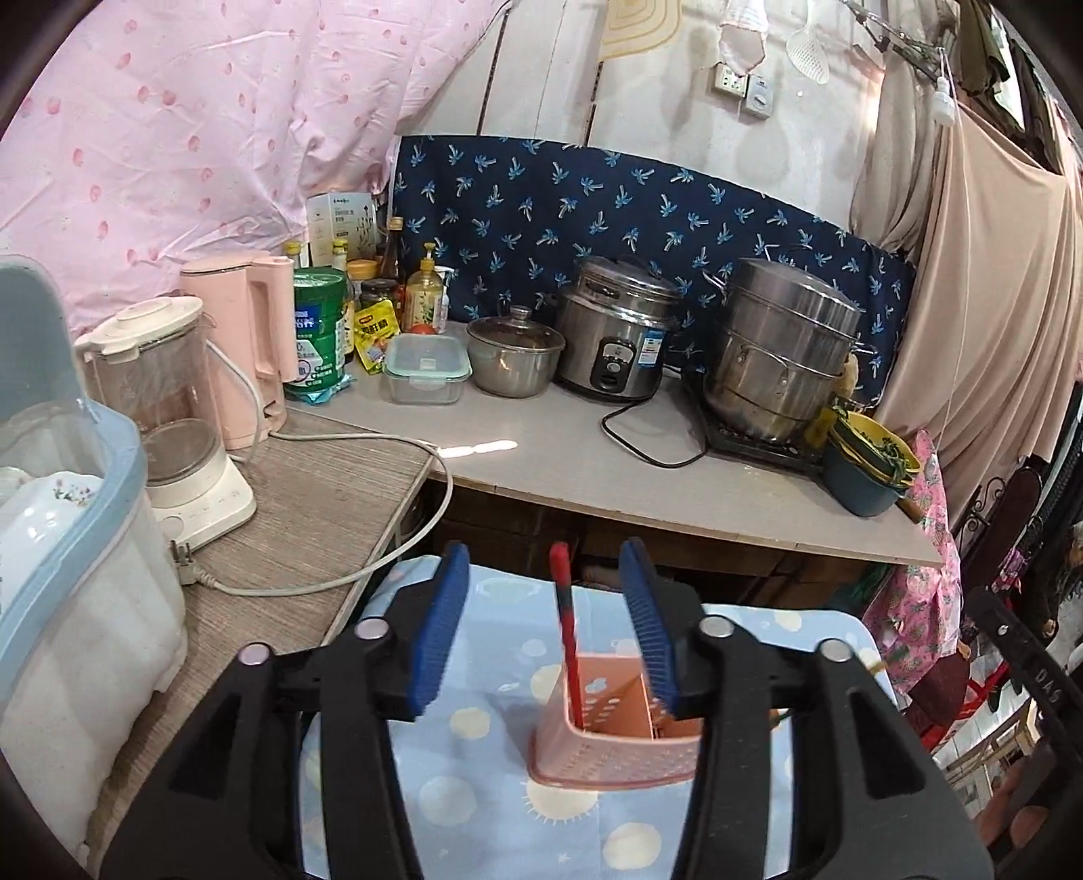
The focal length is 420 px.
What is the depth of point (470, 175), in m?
0.860
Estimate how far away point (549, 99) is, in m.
0.815
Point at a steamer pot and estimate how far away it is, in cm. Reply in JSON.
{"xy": [779, 353], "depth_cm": 63.8}
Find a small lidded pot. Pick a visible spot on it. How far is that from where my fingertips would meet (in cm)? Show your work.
Where the fingertips would meet: at (542, 547), depth ≈ 13.1 cm
Small lidded pot: at (515, 353), depth ≈ 71.6 cm
Forward = object depth - fingertip depth = 71.6 - 13.1 = 58.5 cm
Right of the fingertips ≈ -4.8 cm
Down from the fingertips ≈ -18.5 cm
Distance = sqrt(forward^2 + right^2 + down^2) = sqrt(58.5^2 + (-4.8)^2 + (-18.5)^2) = 61.5 cm
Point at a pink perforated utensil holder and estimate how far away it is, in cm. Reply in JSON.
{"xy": [610, 738], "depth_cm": 19.8}
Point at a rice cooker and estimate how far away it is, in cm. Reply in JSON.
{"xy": [613, 332], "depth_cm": 74.0}
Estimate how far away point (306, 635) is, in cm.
27.8
